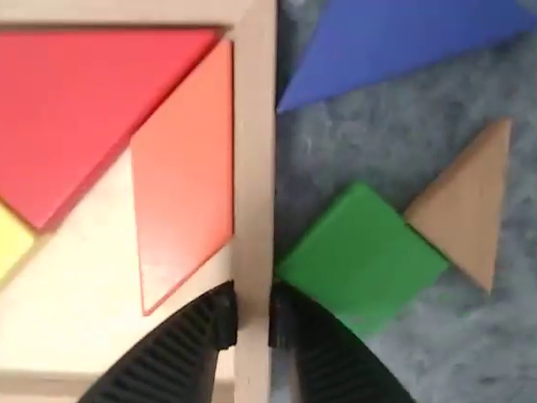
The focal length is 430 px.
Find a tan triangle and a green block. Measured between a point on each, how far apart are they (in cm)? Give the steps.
Tan triangle: pixel (455, 214), depth ~ 11.8 cm
Green block: pixel (361, 261), depth ~ 12.4 cm
Difference across the image ~ 2.8 cm
Depth difference = 12.4 - 11.8 = 0.6 cm
Distance = sqrt(difference across the image**2 + depth difference**2) = sqrt(2.8**2 + 0.6**2) = 2.9 cm
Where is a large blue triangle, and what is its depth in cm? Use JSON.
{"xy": [366, 41], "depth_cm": 10.5}
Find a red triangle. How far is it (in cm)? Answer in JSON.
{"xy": [61, 98], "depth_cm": 11.4}
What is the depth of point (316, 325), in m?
0.107
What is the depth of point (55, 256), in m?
0.135
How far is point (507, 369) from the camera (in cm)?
13.9
